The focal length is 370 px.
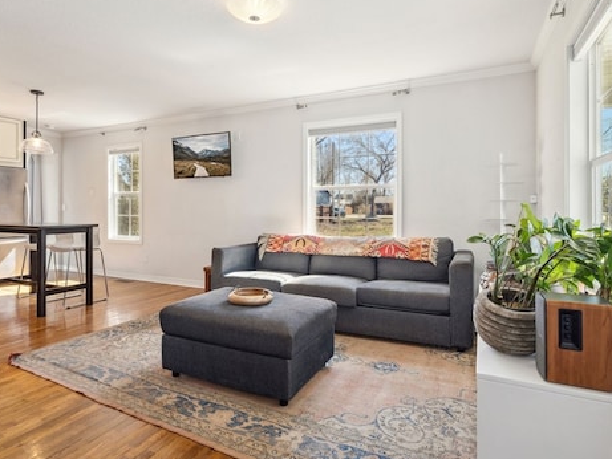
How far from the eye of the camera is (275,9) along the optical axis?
236cm

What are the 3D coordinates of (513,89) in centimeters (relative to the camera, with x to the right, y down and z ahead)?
(196, -133, 356)

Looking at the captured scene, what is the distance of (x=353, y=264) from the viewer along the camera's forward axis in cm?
387

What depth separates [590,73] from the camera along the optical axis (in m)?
2.15

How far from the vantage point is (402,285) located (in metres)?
3.28

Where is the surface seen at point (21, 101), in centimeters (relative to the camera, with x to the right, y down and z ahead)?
(-354, -160, 454)

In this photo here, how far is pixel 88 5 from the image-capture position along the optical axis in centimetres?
240

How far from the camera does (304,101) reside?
4.43 meters

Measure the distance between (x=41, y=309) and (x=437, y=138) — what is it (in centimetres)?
439

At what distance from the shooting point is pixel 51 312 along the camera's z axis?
3879 millimetres

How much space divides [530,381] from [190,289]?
14.9ft

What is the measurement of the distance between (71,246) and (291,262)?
9.59 ft

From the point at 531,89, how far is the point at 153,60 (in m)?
3.49

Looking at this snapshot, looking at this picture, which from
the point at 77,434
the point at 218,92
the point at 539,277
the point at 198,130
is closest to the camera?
the point at 539,277

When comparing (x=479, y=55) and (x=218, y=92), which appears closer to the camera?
(x=479, y=55)

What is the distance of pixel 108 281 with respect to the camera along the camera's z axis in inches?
218

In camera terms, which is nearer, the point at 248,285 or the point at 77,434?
the point at 77,434

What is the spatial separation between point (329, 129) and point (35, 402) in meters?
3.60

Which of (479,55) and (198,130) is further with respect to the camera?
(198,130)

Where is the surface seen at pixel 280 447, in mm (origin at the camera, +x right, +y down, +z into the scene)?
(-117, 990, 1727)

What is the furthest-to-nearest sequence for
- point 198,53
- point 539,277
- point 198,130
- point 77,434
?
1. point 198,130
2. point 198,53
3. point 77,434
4. point 539,277

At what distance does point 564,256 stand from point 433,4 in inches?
76.2

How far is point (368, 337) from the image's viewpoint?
130 inches
